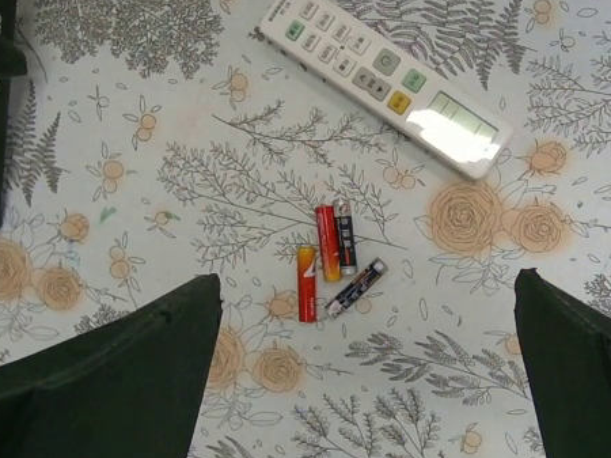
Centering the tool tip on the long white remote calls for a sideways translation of 0.5 in to the right.
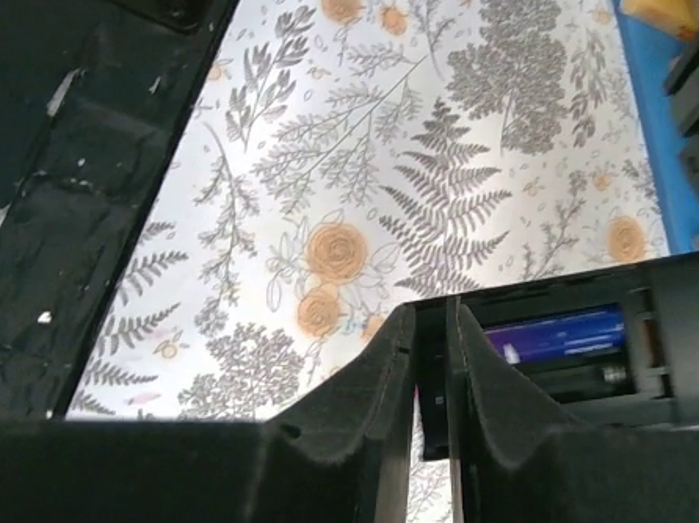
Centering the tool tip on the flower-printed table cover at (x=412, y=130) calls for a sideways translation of 0.6 in to the left.
